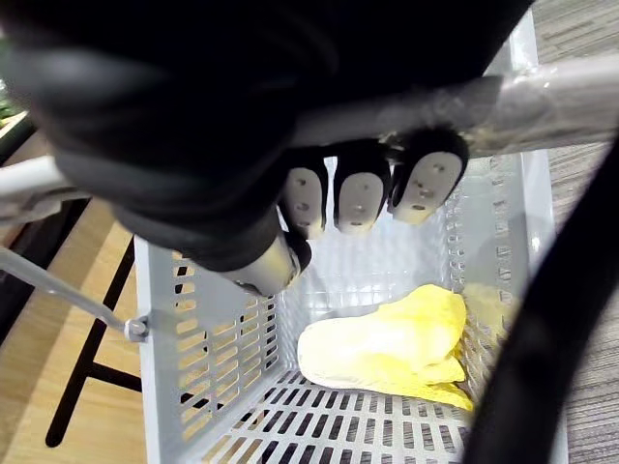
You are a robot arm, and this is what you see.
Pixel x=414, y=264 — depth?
Pixel x=414, y=264 is at a depth of 32.2cm.
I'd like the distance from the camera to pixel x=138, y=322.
From the lens, pixel x=138, y=322 is about 20.8cm away.
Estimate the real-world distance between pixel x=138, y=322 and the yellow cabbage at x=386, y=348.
distance from pixel x=138, y=322 to the yellow cabbage at x=386, y=348 is roughly 21.8cm
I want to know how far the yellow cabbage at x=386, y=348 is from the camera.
From the lens, the yellow cabbage at x=386, y=348 is about 28.6cm away.
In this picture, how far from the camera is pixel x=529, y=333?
The scene depth at pixel x=529, y=333 is 10.8cm.
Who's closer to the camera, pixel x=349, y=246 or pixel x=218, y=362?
Looking at pixel x=349, y=246 and pixel x=218, y=362, the camera sits closer to pixel x=218, y=362.
